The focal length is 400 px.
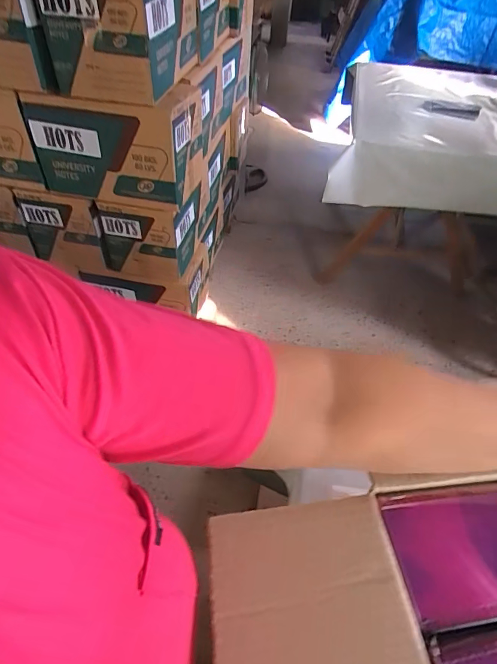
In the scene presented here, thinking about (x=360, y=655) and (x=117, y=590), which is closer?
(x=117, y=590)

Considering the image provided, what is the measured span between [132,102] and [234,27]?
2.505 ft

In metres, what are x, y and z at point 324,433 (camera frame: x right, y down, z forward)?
(0.055, 0.073, 0.287)

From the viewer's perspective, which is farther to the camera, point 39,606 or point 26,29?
point 26,29

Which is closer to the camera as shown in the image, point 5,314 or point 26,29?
point 5,314

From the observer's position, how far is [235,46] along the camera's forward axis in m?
1.532

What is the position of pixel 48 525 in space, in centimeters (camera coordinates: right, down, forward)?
(-9.7, 9.3, 19.5)

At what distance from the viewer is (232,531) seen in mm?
326

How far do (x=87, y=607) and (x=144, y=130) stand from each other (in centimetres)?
111.2

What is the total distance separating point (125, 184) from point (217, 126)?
1.907 feet

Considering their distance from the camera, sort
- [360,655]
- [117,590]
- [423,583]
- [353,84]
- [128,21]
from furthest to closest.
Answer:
[353,84], [128,21], [423,583], [360,655], [117,590]

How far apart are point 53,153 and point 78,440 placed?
1.196 meters

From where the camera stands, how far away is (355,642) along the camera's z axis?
0.277 meters

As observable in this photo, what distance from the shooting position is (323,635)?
28.1 centimetres

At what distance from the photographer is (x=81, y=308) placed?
8.39 inches

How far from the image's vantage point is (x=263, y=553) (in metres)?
0.316

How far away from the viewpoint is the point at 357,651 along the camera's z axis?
0.899 ft

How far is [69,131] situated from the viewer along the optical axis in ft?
3.577

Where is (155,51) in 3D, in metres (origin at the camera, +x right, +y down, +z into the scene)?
(-0.227, -0.688, 0.957)

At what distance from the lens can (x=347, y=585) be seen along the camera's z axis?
0.299m

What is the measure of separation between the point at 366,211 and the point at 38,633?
7.459ft

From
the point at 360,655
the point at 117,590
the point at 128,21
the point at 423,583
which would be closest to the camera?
the point at 117,590

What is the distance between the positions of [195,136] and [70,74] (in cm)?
37.1
